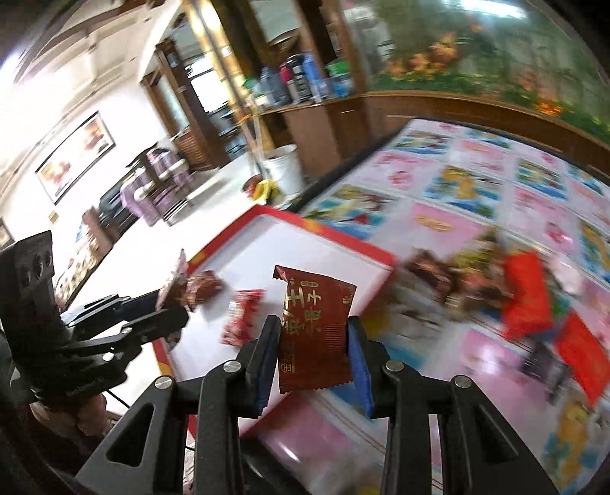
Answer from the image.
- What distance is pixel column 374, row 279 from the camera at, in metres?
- About 0.238 metres.
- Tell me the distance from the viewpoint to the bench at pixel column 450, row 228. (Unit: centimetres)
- Around 27.0 centimetres.
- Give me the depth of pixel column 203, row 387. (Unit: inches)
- Depth: 2.4 inches.
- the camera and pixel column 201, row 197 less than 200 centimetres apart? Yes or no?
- No
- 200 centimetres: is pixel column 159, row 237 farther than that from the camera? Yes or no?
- Yes
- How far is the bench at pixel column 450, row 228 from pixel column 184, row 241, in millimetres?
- 2325 millimetres
